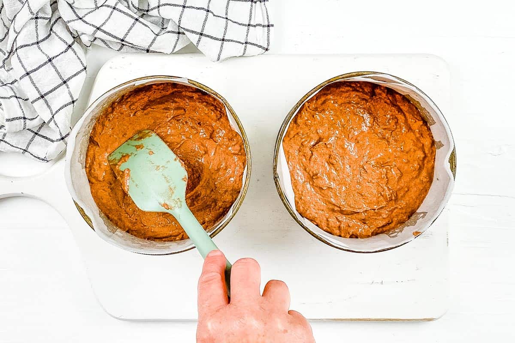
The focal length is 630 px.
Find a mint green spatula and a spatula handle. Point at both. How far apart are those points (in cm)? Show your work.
Mint green spatula: pixel (159, 184), depth ≈ 69.0 cm
Spatula handle: pixel (200, 238), depth ≈ 64.4 cm
Gap across the image ≈ 7.3 cm
Depth gap = 69.0 - 64.4 = 4.6 cm
Total distance = √(gap across the image² + depth gap²) = √(7.3² + 4.6²) = 8.6 cm
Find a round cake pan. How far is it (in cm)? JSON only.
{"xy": [83, 183], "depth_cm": 71.5}
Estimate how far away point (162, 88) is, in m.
0.731
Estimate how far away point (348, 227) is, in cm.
71.9
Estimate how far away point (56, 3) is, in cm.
77.6
